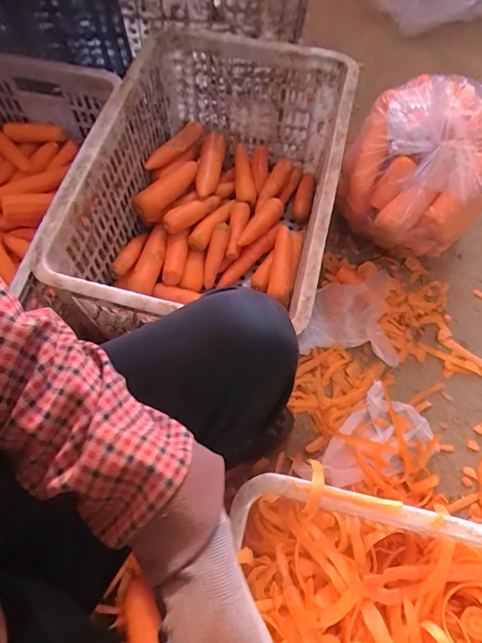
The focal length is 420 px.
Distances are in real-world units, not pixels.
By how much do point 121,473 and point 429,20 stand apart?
131.2cm

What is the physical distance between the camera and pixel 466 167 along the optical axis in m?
0.586

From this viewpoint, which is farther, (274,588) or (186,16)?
(186,16)

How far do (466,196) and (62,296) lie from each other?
1.938ft

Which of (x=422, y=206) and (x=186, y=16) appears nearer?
(x=422, y=206)

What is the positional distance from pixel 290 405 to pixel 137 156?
1.614ft

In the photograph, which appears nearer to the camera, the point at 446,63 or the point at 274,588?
the point at 274,588

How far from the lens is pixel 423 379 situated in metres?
0.744

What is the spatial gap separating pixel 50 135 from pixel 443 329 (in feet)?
2.598

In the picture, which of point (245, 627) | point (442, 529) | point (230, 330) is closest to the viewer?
point (245, 627)

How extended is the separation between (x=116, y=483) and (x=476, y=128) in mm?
650

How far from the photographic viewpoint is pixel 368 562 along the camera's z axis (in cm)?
48.9

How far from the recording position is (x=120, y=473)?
0.253m

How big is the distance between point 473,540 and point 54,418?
0.406m

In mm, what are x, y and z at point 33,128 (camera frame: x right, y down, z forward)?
(-361, -335, 723)

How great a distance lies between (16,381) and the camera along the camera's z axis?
0.872ft

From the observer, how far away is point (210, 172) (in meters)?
0.754

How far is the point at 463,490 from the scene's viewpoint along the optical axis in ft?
2.242

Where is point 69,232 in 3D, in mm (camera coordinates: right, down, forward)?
(-231, -120, 559)

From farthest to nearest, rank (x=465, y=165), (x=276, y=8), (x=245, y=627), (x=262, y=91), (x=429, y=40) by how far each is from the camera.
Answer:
(x=429, y=40), (x=262, y=91), (x=276, y=8), (x=465, y=165), (x=245, y=627)

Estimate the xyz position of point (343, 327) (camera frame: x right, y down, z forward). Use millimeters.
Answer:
(186, 11, 757)

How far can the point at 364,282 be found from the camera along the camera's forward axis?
76.4 centimetres

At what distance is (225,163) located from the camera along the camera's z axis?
2.874 ft
